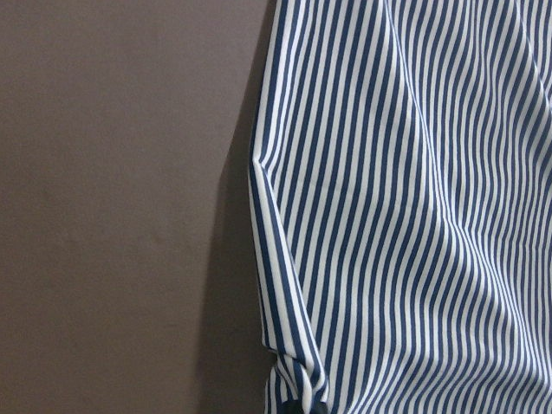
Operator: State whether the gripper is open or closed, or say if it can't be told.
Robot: Can't tell from this view
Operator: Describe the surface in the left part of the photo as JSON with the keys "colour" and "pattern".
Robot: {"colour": "greyish brown", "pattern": "plain"}
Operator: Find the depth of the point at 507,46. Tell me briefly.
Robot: 9.8 inches or so.
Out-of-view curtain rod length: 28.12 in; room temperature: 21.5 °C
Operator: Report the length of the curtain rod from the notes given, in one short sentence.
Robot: The curtain rod is 28.12 in long.
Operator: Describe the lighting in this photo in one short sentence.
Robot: The lighting is fairly dim, with a soft shadow to the left of the fabric.
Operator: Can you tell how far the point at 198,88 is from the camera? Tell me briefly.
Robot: Roughly 7.1 inches from the viewpoint.
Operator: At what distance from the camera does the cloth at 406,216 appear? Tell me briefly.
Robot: It's roughly 8.2 inches from the lens.
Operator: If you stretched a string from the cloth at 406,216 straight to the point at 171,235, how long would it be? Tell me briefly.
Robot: Just about 4.7 inches.
